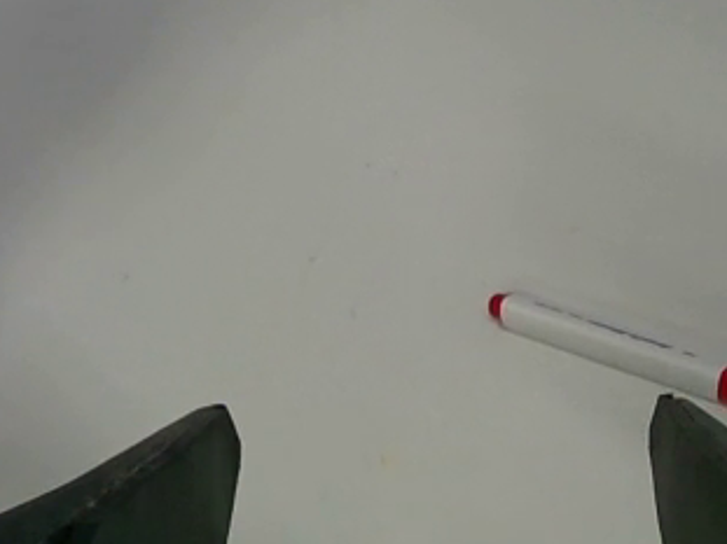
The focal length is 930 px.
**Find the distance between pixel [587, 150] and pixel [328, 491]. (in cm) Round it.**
17 cm

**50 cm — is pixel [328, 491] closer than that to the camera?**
yes

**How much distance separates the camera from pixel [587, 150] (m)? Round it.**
0.36 m

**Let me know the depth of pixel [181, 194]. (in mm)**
465 mm

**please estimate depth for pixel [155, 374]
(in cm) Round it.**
43 cm

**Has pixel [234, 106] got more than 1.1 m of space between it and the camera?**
no

